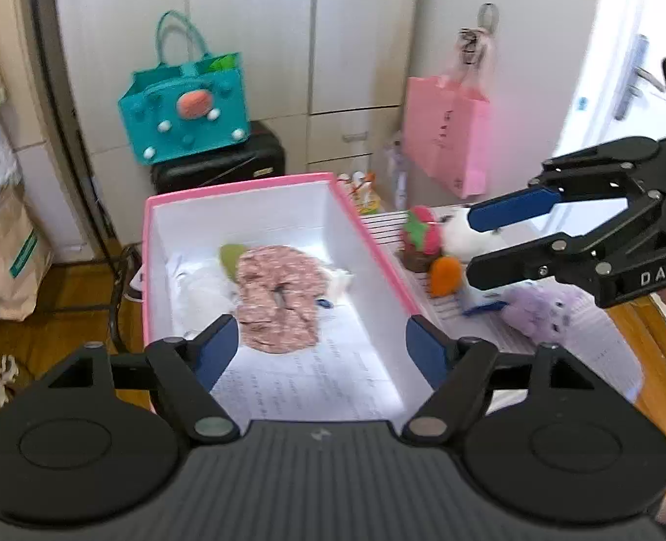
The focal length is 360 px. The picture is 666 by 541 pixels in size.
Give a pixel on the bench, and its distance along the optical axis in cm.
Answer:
(596, 350), 38.9 cm

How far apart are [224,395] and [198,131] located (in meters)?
0.687

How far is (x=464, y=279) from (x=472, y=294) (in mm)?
24

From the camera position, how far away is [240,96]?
774 mm

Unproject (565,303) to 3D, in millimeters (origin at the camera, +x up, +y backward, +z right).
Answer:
(-47, -381, 285)

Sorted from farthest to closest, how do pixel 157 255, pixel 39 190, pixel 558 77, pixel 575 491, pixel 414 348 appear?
1. pixel 39 190
2. pixel 558 77
3. pixel 157 255
4. pixel 414 348
5. pixel 575 491

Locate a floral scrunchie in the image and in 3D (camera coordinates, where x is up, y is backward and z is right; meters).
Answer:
(276, 299), at (-0.029, -0.365, -0.057)

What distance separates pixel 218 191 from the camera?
365mm

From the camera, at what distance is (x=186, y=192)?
1.161 ft

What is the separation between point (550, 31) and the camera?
54.4cm

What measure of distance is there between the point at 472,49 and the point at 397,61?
1.251 ft

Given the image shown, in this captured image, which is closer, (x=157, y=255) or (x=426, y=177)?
(x=157, y=255)

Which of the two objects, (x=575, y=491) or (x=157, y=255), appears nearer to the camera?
(x=575, y=491)

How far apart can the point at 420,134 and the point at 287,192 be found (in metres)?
0.737

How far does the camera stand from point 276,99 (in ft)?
3.301

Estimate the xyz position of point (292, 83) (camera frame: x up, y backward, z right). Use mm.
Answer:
(558, -983, -119)

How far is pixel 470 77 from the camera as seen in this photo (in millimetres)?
804

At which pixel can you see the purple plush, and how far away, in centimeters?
[540,310], 38.1 centimeters

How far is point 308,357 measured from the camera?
1.186 feet

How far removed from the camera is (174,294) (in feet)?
1.278
